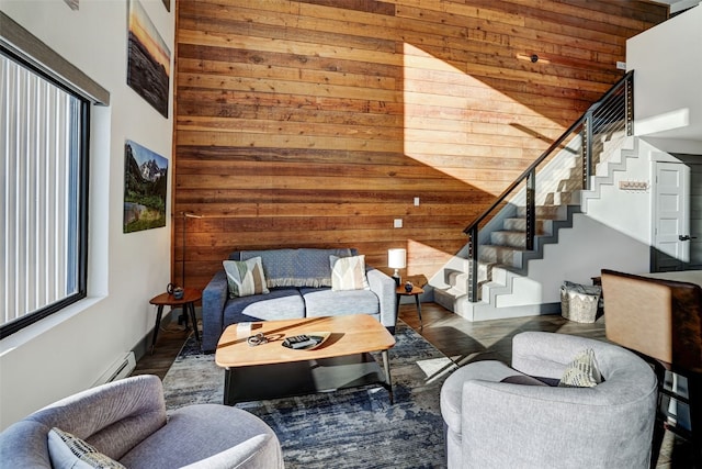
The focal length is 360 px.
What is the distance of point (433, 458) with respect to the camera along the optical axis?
6.30ft

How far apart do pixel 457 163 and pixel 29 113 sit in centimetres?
455

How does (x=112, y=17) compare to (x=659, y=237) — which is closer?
(x=112, y=17)

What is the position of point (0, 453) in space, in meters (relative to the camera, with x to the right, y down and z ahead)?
(-0.92, 0.58, 0.96)

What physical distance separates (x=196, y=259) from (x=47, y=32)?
2849 mm

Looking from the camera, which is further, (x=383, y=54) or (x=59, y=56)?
(x=383, y=54)

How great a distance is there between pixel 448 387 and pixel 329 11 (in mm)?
4577

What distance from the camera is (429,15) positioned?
4.91m

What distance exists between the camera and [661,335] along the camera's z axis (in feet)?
6.40

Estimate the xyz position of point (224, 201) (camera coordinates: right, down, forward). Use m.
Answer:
(-1.53, -0.40, 4.39)

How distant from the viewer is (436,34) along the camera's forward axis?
4941 mm

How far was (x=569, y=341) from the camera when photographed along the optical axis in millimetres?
1787

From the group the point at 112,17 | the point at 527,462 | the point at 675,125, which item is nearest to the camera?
the point at 527,462

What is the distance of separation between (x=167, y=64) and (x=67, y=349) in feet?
9.89

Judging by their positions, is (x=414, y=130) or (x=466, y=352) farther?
(x=414, y=130)

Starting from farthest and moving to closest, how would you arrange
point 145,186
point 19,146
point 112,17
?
point 145,186 > point 112,17 > point 19,146

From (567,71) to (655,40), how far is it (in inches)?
44.1

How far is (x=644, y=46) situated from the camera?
480cm

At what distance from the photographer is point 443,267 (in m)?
5.18

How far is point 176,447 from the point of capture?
135 centimetres

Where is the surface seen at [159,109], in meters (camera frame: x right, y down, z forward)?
(-1.92, -1.25, 3.65)

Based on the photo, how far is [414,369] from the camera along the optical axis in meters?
2.97

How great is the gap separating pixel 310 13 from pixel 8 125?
3708mm
